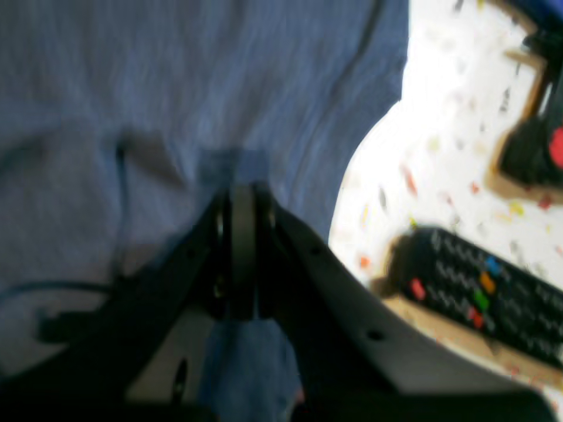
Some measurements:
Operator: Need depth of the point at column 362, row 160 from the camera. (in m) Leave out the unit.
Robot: 0.192
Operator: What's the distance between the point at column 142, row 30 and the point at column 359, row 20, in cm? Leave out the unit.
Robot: 12.0
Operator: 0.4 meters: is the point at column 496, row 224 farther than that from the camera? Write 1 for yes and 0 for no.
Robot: 0
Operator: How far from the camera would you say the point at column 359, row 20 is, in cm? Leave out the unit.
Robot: 18.9
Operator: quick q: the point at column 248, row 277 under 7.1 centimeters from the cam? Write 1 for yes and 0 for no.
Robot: 0
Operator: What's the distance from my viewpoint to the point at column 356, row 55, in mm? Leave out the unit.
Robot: 189
